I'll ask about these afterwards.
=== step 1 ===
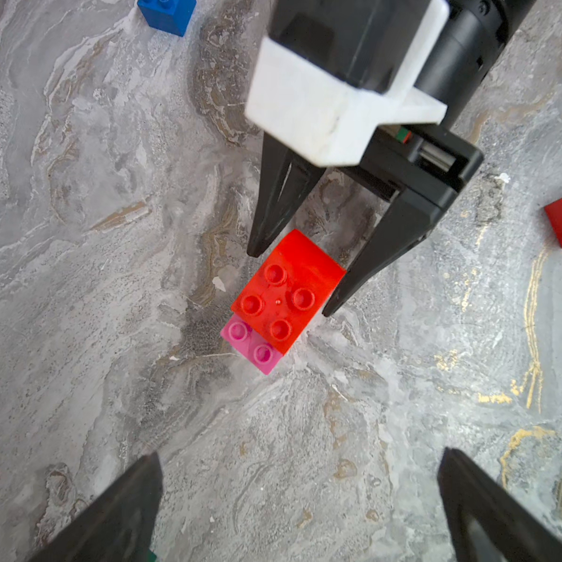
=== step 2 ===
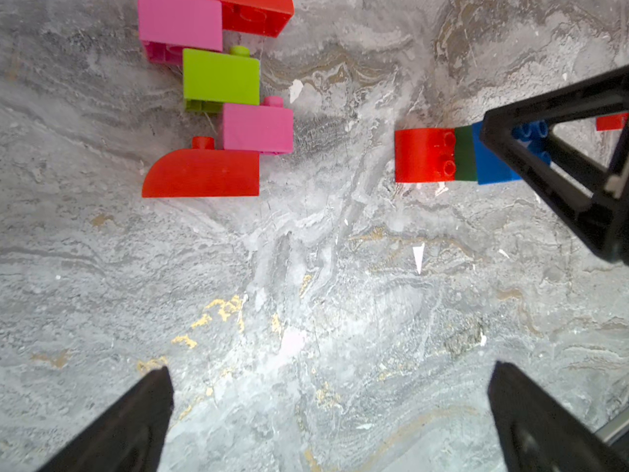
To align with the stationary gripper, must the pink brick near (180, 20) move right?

yes

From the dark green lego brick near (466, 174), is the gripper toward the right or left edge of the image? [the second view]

left

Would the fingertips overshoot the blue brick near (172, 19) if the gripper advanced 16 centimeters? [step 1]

no

